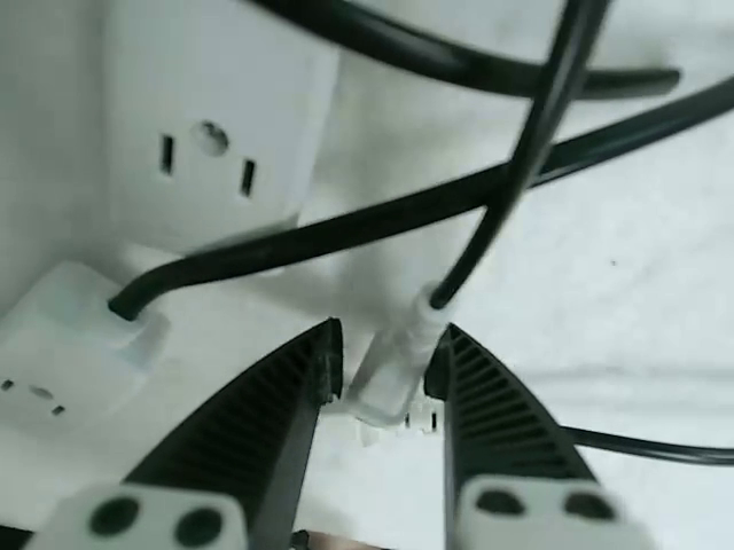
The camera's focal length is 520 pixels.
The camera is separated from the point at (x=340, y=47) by 0.061m.
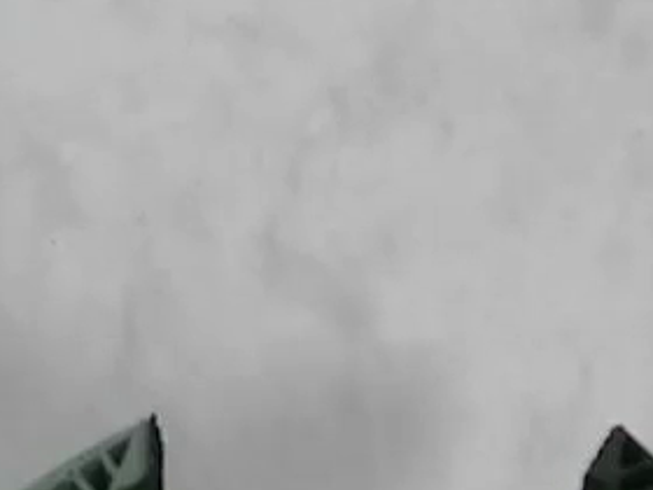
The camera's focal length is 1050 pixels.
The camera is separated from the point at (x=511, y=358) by 0.159m.
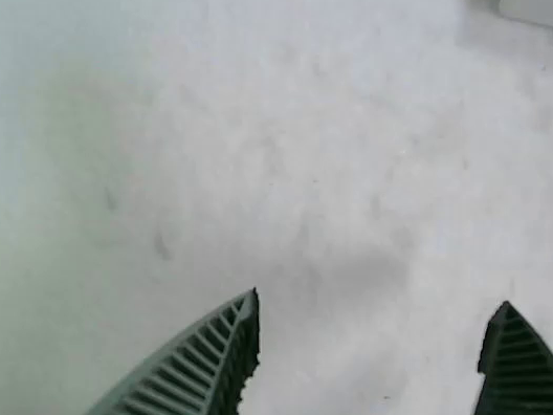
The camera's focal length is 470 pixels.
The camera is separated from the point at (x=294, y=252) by 0.162m.
